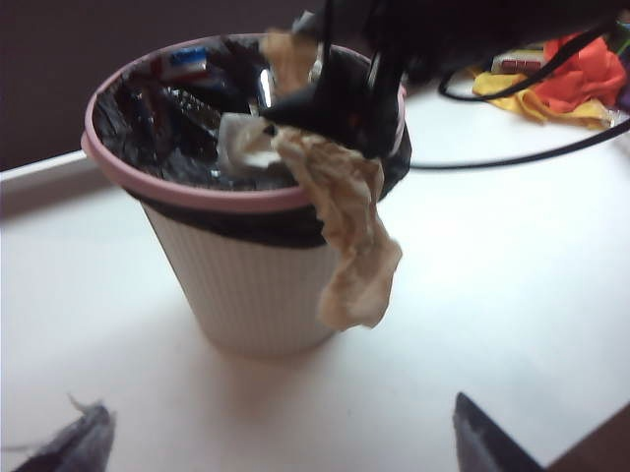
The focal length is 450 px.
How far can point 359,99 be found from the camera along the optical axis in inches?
9.93

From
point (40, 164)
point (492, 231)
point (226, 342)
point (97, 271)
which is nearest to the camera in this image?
point (226, 342)

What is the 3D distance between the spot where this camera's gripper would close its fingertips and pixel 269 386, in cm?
39.9

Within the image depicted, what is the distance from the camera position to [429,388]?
0.473 m

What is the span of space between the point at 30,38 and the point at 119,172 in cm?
43.6

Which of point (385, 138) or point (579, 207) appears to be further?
point (579, 207)

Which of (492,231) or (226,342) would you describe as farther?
(492,231)

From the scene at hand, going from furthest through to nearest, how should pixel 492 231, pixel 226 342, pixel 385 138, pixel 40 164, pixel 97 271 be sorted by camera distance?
1. pixel 40 164
2. pixel 492 231
3. pixel 97 271
4. pixel 226 342
5. pixel 385 138

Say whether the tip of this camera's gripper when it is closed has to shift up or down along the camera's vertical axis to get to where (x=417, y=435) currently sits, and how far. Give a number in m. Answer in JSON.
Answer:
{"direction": "down", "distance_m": 0.156}

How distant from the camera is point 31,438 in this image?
43.3 cm

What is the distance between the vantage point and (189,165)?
322 millimetres

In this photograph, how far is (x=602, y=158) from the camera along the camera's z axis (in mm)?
758

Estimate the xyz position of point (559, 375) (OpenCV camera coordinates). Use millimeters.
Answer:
(255, 149, 485)

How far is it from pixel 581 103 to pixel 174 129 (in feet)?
2.604

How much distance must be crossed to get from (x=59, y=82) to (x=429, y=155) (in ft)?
1.880

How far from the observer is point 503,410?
457 mm

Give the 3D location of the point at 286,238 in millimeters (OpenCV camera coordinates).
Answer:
(-27, 1, 324)

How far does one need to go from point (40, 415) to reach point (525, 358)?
1.677 feet

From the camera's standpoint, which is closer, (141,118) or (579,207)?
(141,118)

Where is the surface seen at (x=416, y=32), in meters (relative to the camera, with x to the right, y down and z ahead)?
(0.050, -0.109, 0.240)

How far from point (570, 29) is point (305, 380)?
388 mm

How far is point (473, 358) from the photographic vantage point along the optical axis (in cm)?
49.8

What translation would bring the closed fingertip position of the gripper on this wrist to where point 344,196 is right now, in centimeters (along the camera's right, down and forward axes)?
(2.3, -6.5, 19.7)

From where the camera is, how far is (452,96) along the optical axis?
0.885 meters

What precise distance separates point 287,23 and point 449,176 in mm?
370

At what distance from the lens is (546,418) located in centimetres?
45.2

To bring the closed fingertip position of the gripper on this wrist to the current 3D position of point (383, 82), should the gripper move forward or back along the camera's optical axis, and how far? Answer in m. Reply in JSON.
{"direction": "forward", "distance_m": 0.151}
